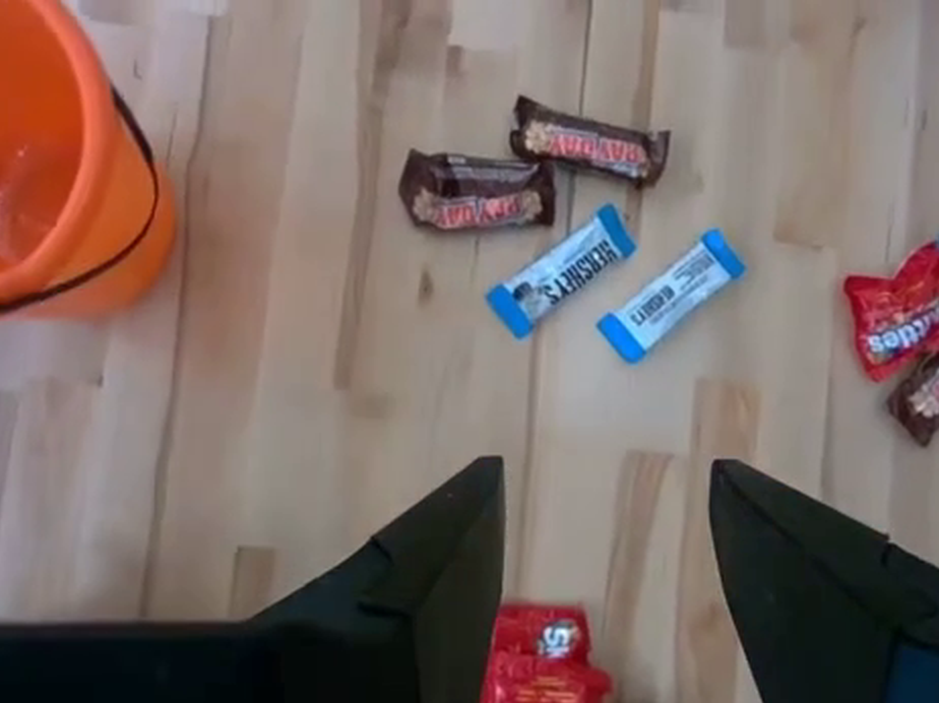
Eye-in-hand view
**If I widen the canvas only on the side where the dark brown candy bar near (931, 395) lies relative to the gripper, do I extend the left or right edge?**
right

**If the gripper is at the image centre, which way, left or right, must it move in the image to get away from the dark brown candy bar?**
left

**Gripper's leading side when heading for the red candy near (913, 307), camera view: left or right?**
right

